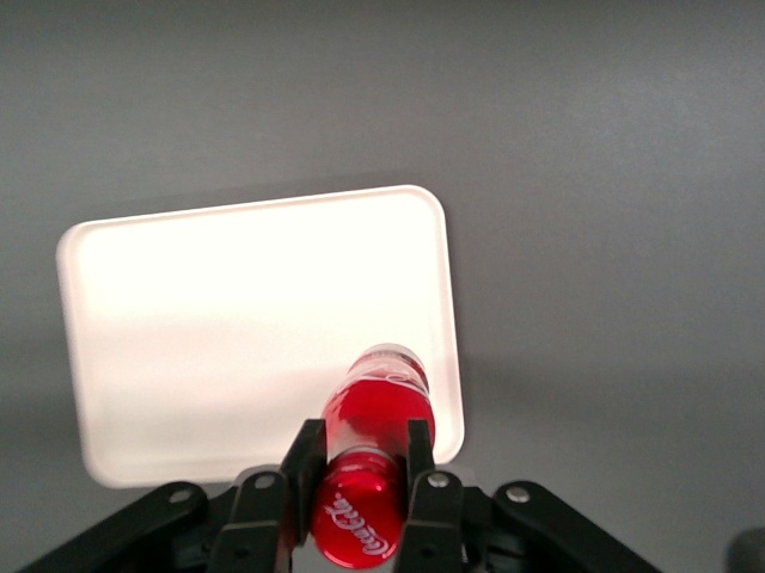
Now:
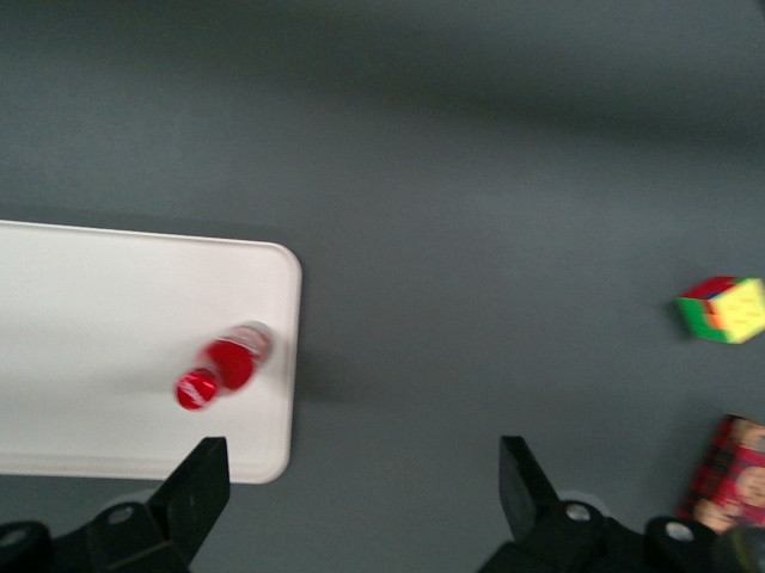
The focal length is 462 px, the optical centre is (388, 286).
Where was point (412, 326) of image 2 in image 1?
[586, 253]
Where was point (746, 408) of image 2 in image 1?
out of view
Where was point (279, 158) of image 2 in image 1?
[397, 89]
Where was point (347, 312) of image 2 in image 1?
[505, 249]
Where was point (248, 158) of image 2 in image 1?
[363, 97]
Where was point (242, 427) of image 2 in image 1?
hidden
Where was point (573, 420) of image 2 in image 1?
out of view
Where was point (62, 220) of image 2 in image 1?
[186, 206]
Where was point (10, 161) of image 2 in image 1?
[128, 157]
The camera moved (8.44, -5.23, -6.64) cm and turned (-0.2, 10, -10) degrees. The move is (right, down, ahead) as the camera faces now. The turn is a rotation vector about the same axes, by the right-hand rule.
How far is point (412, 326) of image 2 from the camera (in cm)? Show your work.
Match in image 1: (586, 253)
Lens distortion: small
Corrected for the turn = (586, 253) rotated by (0.2, -10, 10) degrees = (499, 279)
Shift in x = 499 - 412 = 87 px
Pixels from centre = 499 - 388 = 111 px
Depth = (focal length · move right - pixels from centre · move ahead) / shift = (462 · 8.44 - 111 · (-6.64)) / 87 = (3899.28 - (-737.04)) / 87 = 4636.32 / 87 = 53.3 cm
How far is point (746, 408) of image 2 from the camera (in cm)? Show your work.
Match in image 1: out of view, so can't triangulate
Depth by eye ≈ 57.1 cm
